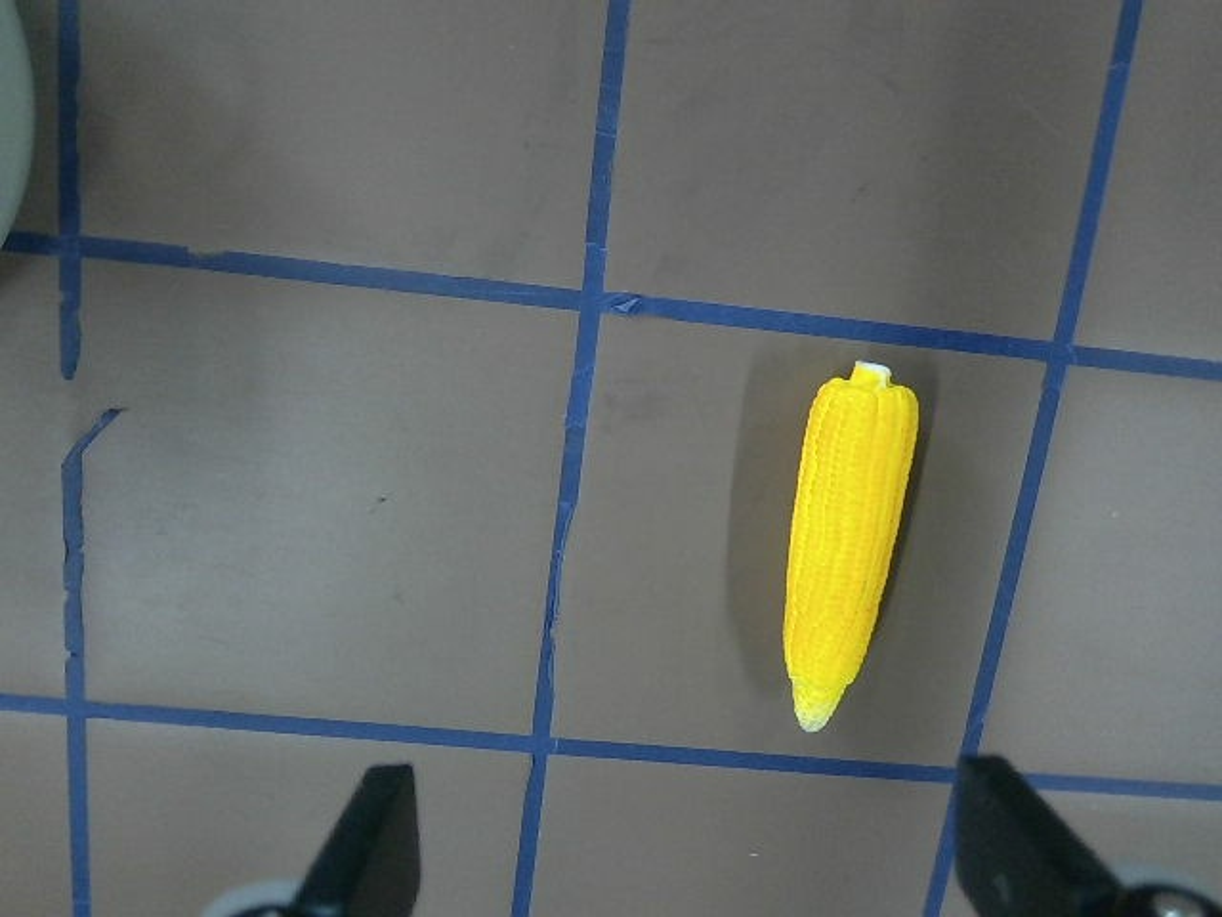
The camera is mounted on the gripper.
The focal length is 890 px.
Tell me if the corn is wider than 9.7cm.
no
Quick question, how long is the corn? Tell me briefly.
Around 18.9cm long.
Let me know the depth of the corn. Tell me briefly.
40.6cm.
